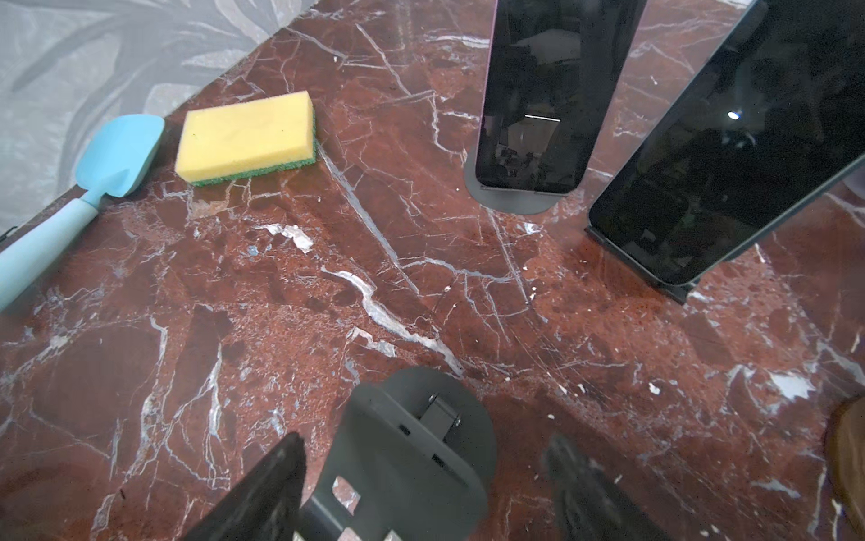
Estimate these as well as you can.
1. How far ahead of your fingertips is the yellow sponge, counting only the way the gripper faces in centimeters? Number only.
22.7
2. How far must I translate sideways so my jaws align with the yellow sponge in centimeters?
left by 14.0
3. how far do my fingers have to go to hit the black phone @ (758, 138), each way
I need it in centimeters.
right by 15.9; up by 7.6; forward by 9.0
